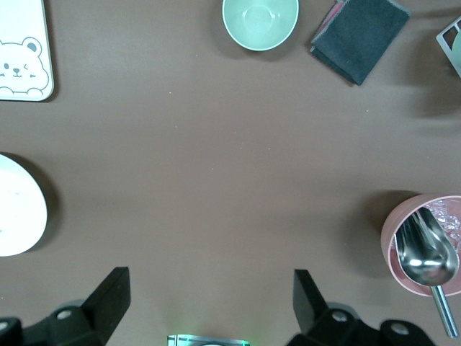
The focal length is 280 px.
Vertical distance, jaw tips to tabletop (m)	0.389
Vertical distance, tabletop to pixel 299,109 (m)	0.000
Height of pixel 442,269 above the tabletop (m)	0.085
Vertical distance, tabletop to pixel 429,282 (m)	0.091
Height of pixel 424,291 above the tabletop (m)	0.076
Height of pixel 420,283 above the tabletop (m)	0.089
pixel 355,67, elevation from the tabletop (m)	0.016
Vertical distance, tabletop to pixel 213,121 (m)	0.000
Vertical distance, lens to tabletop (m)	0.532
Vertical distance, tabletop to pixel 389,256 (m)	0.093
